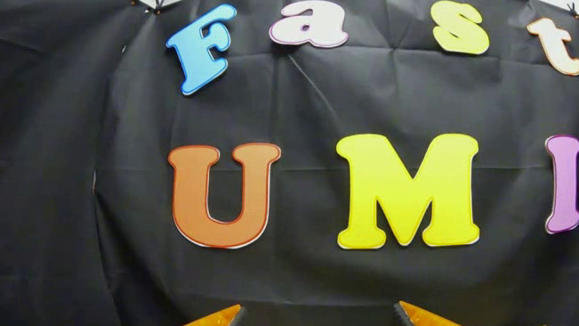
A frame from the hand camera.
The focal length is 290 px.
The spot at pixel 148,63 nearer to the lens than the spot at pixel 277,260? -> no
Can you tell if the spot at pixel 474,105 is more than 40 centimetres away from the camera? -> yes
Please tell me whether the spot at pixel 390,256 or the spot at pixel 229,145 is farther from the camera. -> I'd go with the spot at pixel 229,145.
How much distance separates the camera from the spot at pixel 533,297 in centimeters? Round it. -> I'd estimate 47 centimetres.
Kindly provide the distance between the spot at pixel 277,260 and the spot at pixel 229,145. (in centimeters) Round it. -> Roughly 35 centimetres in a straight line.
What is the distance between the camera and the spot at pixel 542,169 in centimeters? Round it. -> Roughly 51 centimetres.
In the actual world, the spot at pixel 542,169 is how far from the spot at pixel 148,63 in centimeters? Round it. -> Approximately 122 centimetres.
